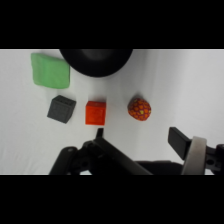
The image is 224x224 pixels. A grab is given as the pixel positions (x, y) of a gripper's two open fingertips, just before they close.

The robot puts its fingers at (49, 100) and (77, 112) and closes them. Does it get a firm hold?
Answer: Yes

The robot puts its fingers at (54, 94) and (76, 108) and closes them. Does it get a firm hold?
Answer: Yes

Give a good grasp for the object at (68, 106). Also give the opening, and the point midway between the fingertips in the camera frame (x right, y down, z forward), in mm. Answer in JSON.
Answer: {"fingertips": [[48, 104], [77, 112]], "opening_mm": 86, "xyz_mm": [-147, -15, 359]}

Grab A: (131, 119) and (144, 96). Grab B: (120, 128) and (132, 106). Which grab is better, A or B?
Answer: A

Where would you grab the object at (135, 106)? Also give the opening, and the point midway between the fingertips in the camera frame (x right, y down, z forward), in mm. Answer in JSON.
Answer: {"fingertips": [[127, 117], [150, 99]], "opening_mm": 83, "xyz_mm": [78, -13, 357]}

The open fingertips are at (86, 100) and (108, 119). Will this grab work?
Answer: Yes

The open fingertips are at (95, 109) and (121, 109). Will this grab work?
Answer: No

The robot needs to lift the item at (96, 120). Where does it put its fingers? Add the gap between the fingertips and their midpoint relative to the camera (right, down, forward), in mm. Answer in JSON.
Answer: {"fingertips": [[83, 111], [109, 113]], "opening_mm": 77, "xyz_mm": [-49, -4, 368]}

